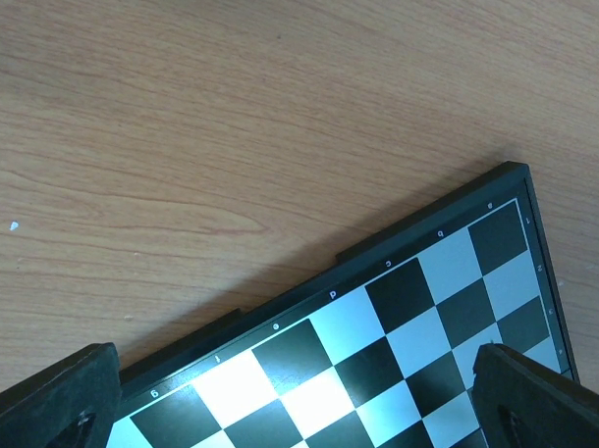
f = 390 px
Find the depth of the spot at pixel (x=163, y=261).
178mm
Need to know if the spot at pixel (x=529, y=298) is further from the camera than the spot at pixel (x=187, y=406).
yep
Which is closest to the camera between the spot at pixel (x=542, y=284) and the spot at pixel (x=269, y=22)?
the spot at pixel (x=269, y=22)
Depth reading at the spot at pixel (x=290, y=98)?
179mm
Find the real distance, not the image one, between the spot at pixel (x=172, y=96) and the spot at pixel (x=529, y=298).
219mm
